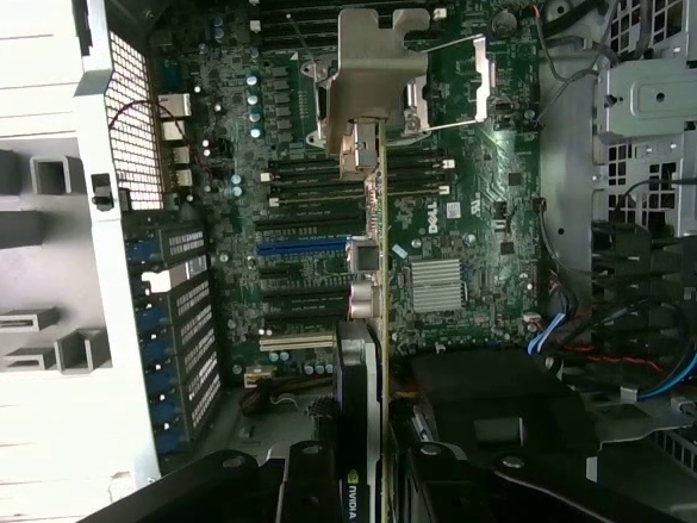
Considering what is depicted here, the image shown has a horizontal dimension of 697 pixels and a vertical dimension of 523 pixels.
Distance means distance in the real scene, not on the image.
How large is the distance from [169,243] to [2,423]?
300mm

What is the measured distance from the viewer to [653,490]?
0.348 metres

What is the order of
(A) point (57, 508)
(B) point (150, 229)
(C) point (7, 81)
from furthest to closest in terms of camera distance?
(A) point (57, 508) → (C) point (7, 81) → (B) point (150, 229)

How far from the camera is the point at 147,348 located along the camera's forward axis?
282 millimetres

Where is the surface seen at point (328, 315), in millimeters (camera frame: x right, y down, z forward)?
(-18, 47, 406)

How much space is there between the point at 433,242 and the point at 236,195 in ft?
0.558

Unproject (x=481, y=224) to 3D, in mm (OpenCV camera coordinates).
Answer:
(114, -31, 405)

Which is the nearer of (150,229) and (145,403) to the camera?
(145,403)

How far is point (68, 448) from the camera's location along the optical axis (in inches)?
17.16

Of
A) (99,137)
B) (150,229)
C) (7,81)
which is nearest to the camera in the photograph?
(99,137)

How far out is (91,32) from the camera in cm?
25.0

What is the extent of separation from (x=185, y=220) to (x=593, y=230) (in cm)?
31.6

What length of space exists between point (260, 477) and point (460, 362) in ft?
0.968

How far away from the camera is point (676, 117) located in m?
0.321

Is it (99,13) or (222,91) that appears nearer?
(99,13)

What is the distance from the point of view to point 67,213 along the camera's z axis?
1.331 feet

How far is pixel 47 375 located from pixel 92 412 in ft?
0.179

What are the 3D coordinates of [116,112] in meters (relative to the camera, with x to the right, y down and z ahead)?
(-0.143, -0.092, 0.286)

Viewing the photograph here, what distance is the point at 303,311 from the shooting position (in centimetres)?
40.6

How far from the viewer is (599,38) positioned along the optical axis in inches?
15.92

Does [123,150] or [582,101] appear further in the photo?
[582,101]

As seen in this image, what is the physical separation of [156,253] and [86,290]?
174 mm

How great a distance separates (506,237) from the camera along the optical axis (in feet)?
1.334
